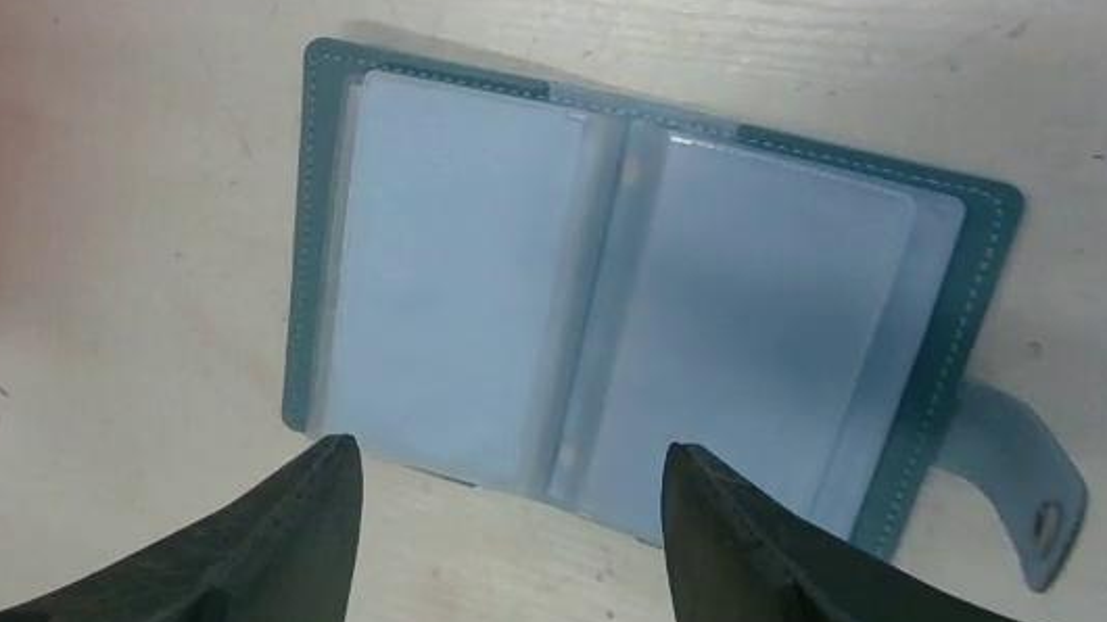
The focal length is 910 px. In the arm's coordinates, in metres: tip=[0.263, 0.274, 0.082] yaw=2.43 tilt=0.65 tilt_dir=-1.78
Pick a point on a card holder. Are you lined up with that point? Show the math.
Card holder: at (631, 316)
Where the gripper would land if lowered vertically: (612, 341)
Gap right in the picture ≈ 0.004 m
Gap up in the picture ≈ 0.006 m
Picture right, in the arm's axes = (cos(yaw), sin(yaw)) = (cos(2.43), sin(2.43)) = (-0.757, 0.653)
Picture up, in the arm's axes = (-sin(yaw), cos(yaw)) = (-0.653, -0.757)
Move = gap right × picture right + gap up × picture up = 0.004 × (-0.757, 0.653) + 0.006 × (-0.653, -0.757) = (-0.007, -0.002) m
New position = tip + move = (0.263, 0.274) + (-0.007, -0.002) = (0.256, 0.272) m
Length of the move = √((-0.007)² + (-0.002)²) = 0.007 m
Lined up (within 0.02 m)? 0.007 < 0.02, so yes
